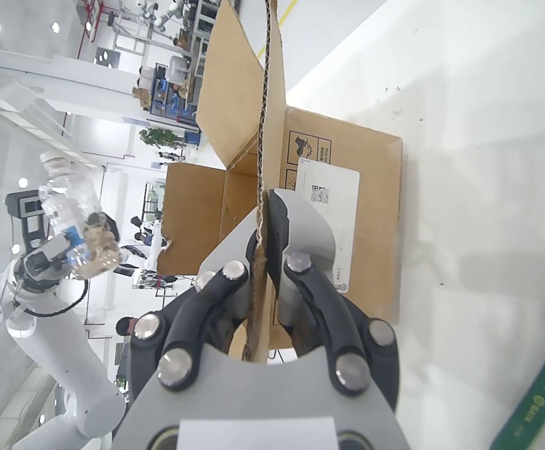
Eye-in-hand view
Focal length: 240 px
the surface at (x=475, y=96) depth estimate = 21.1 cm
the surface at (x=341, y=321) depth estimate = 7.0 cm
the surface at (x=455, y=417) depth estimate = 21.6 cm
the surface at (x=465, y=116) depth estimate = 22.1 cm
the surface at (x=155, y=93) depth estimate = 468.4 cm
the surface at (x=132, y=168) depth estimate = 624.7 cm
